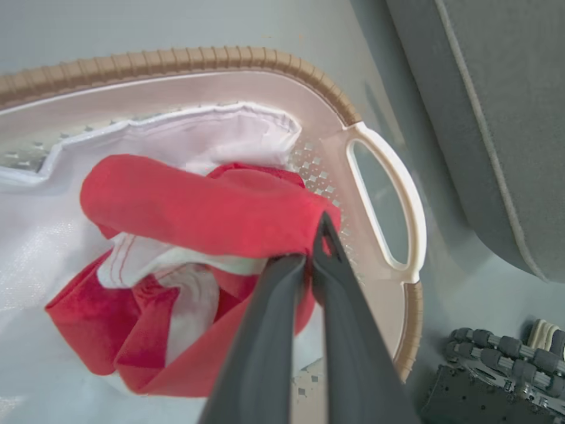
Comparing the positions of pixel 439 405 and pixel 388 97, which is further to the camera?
pixel 388 97

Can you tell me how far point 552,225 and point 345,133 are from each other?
0.282 meters

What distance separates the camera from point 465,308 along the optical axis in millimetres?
468

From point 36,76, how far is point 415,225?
20.6 centimetres

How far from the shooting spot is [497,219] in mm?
345

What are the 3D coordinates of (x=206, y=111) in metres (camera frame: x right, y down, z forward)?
(-0.049, -0.067, 0.188)

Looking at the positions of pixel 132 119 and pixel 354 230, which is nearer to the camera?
pixel 132 119

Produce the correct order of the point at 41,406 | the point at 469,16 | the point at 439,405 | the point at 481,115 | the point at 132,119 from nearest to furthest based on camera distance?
the point at 132,119 < the point at 41,406 < the point at 469,16 < the point at 481,115 < the point at 439,405

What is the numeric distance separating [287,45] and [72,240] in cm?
30.2

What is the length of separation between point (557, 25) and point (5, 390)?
492 millimetres

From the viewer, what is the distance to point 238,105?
0.637ft

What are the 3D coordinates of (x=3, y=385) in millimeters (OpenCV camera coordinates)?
(-175, 109, 180)

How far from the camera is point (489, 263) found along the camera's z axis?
1.647 feet

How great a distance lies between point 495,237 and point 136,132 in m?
0.428

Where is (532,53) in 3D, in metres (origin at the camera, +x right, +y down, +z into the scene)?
(0.230, -0.146, 0.235)

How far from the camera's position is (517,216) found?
31.6 centimetres

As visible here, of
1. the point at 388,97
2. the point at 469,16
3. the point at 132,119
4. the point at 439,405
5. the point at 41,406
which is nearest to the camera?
the point at 132,119

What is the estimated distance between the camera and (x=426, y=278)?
1.406 feet

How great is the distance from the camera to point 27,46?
0.235 m

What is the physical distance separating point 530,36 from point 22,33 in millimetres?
443

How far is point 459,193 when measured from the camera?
389 millimetres

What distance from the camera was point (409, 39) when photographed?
340 mm

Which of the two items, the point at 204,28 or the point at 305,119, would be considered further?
the point at 204,28
